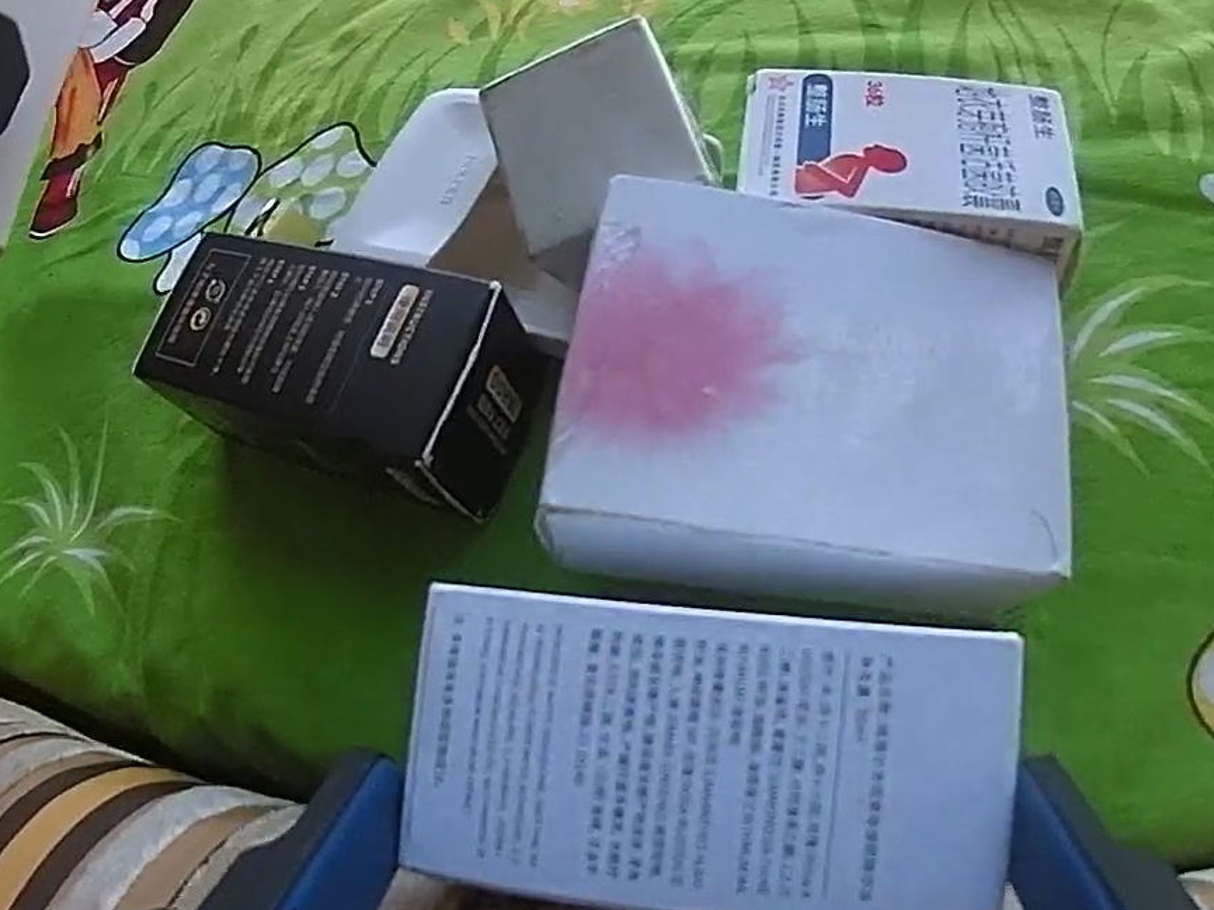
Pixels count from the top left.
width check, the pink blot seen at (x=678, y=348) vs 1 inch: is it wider Yes.
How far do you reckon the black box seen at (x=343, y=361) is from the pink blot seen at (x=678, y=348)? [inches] I get 2.6 inches.
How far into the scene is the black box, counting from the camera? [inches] Roughly 6.0 inches.
